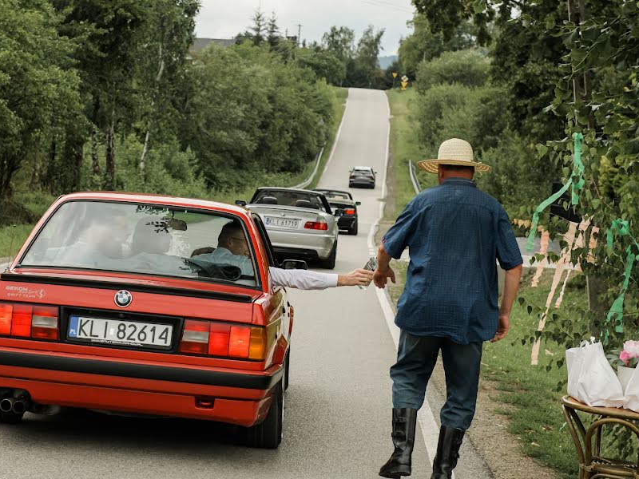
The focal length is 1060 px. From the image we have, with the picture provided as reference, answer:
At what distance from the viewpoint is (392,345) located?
1162 cm

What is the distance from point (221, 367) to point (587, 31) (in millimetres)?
2633

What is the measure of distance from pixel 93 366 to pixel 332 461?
5.00ft

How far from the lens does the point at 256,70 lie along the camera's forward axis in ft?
237

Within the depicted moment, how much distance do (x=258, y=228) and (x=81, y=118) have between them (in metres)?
25.2

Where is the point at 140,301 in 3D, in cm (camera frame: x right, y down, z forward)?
(-95, 33, 561)

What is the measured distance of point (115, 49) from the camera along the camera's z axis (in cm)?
3697

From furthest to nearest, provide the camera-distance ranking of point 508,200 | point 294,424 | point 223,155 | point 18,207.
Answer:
point 223,155
point 508,200
point 18,207
point 294,424

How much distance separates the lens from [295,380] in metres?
8.86

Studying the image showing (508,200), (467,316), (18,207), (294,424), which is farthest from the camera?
(508,200)

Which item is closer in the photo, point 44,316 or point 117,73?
point 44,316

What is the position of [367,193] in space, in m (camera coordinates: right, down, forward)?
(2.90, -2.80, 64.61)

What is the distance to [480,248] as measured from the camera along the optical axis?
5394 mm

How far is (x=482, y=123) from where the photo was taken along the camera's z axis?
177 feet

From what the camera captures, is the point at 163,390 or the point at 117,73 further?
the point at 117,73

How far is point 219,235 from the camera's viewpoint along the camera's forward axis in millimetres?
6582

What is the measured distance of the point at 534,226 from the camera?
6.02 meters

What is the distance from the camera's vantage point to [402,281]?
20.0m

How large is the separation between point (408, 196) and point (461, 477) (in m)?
54.6

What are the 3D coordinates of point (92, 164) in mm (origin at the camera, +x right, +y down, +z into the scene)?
(-9565, -3177, 44437)

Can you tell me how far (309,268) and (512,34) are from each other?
727 cm

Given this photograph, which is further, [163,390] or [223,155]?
[223,155]

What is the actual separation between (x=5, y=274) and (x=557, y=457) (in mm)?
3593
